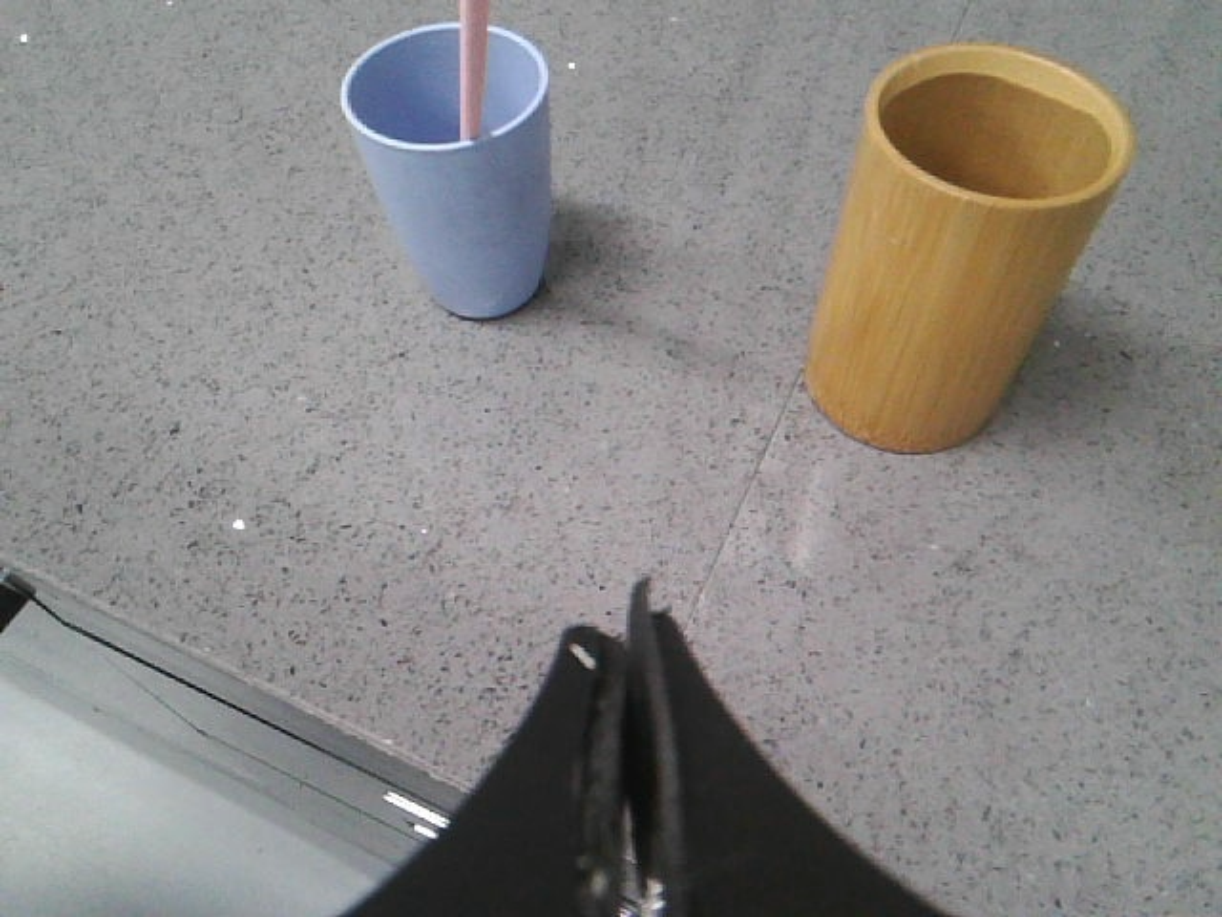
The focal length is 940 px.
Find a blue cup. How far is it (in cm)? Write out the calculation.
Position in the image: (464, 201)
Edge pixels: (369, 173), (548, 168)
Size in the image = sqrt((548 - 369)^2 + (173 - 168)^2) = 179 px
True size ≈ 6.9 cm
Distance = focal length * true size / size in the image = 940 * 6.9 / 179 = 36.2 cm
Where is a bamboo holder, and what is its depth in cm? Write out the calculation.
Position in the image: (995, 153)
Edge pixels: (836, 425), (1038, 56)
Size in the image = sqrt((1038 - 836)^2 + (425 - 56)^2) = 421 px
True size ≈ 14.7 cm
Distance = focal length * true size / size in the image = 940 * 14.7 / 421 = 32.8 cm
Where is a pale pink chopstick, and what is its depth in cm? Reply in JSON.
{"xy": [468, 100], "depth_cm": 32.1}
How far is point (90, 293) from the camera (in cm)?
44.8
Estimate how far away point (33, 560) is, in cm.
36.7
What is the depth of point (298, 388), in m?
0.411
